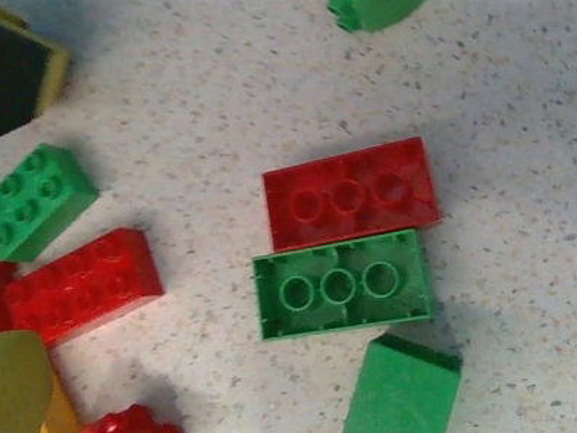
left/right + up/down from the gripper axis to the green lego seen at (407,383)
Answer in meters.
0.028 m to the right / 0.080 m down.

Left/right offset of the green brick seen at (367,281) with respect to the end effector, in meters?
0.017 m to the right.

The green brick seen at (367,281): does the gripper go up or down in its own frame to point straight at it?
Down.

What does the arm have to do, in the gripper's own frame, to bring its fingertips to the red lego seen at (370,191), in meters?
0.019 m to the right / 0.039 m down / 0.119 m forward.

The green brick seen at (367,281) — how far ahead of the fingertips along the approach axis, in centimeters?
Approximately 10.0 cm.

